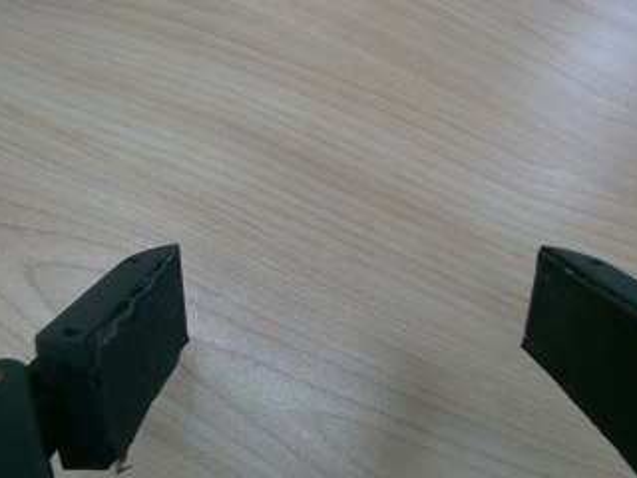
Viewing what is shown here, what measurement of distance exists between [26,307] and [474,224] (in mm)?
140

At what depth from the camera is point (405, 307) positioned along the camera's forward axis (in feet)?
0.434

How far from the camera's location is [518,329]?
135 millimetres

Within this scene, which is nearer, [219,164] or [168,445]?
[168,445]

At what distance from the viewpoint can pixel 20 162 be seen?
135mm

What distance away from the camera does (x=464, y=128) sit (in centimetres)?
17.8

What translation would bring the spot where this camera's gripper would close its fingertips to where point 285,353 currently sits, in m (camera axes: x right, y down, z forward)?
(-0.018, 0.025, 0.007)

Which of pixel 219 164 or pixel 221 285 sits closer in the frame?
pixel 221 285

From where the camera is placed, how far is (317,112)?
0.553 ft

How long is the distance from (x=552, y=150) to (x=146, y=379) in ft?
0.579

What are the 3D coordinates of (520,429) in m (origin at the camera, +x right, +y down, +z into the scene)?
(0.056, 0.053, 0.119)

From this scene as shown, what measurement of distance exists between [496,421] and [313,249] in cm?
7.1

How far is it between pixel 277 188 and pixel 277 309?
0.143 ft

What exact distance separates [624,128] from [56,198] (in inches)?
9.13

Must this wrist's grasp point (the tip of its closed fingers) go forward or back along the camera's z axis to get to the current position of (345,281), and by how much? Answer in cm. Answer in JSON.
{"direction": "forward", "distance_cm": 2.1}

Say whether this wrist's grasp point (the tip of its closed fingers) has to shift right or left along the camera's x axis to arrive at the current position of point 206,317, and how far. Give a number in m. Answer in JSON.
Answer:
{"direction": "left", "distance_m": 0.040}

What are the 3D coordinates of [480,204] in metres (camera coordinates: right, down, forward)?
(0.059, -0.013, 0.158)

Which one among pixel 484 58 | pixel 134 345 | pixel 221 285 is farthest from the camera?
pixel 484 58

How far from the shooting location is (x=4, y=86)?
0.150m

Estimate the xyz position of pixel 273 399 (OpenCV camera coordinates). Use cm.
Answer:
(-1.2, 4.2, 11.3)

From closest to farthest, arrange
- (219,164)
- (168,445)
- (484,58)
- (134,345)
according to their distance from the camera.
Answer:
(134,345), (168,445), (219,164), (484,58)

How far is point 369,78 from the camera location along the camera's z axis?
0.184 m

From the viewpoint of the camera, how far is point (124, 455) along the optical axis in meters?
0.067

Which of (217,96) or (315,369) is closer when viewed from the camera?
(315,369)

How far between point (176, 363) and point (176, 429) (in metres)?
0.016

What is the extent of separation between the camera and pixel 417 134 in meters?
0.171

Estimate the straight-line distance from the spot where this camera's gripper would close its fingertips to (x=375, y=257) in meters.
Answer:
0.029
